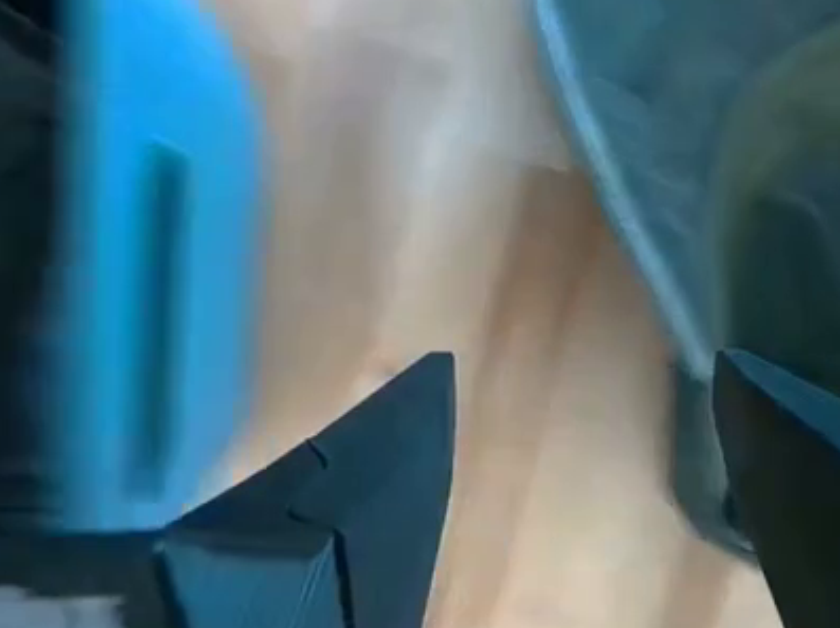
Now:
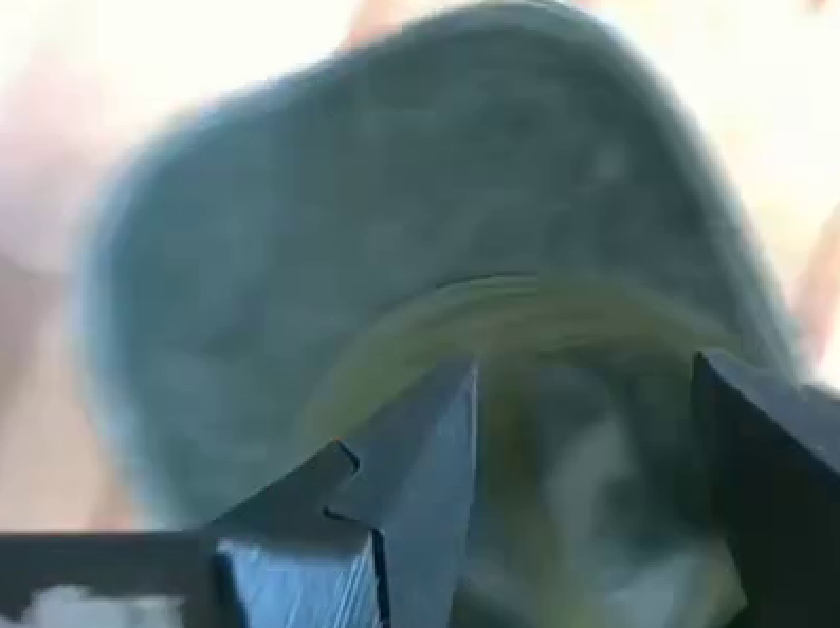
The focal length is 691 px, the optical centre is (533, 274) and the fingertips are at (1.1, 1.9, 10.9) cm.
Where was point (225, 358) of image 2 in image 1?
[646, 100]
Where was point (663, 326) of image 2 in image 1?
out of view
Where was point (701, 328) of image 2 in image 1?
out of view
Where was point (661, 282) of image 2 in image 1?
out of view
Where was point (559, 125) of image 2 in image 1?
out of view
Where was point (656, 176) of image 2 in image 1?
out of view
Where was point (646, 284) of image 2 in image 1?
out of view
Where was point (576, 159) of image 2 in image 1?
out of view
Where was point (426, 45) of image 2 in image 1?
out of view
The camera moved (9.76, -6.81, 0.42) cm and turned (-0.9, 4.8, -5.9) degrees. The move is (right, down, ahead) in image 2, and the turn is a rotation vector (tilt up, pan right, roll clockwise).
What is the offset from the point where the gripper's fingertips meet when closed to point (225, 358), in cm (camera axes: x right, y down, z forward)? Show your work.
Same point in image 1: (646, 100)
Lens distortion: small
Corrected for the turn = (646, 100) rotated by (0.9, -4.8, 5.9) degrees = (605, 100)
Parallax in x = 605 − 225 = 380 px
Pixels from centre = 605 − 533 = 72 px
Depth = (focal length × move right − pixels from centre × move ahead) ÷ parallax = (691 × 9.76 − 72 × 0.42) ÷ 380 = (6744.16 − 30.24) ÷ 380 = 6713.92 ÷ 380 = 17.7 cm
Right of the camera = (x − centre x) × depth ÷ focal length = (225 − 533) × 17.7 ÷ 691 = -7.9 cm
Down from the camera = (y − centre y) × depth ÷ focal length = (358 − 274) × 17.7 ÷ 691 = 2.2 cm
From the fingertips = (right, down, depth) − fingertips = (-7.9, 2.2, 17.7) − (1.1, 1.9, 10.9) = (-9.0, 0.3, 6.8) cm
Between the fingers? no
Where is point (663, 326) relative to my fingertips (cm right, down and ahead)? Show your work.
Same point in image 1: out of view, so can't triangulate
Depth ≈ 18.3 cm
Right of the camera = (x − centre x) × depth ÷ focal length = (663 − 533) × 18.3 ÷ 691 = 3.4 cm
Down from the camera = (y − centre y) × depth ÷ focal length = (326 − 274) × 18.3 ÷ 691 = 1.4 cm
From the fingertips = (right, down, depth) − fingertips = (3.4, 1.4, 18.3) − (1.1, 1.9, 10.9) = (2.3, -0.5, 7.4) cm
Between the fingers? no
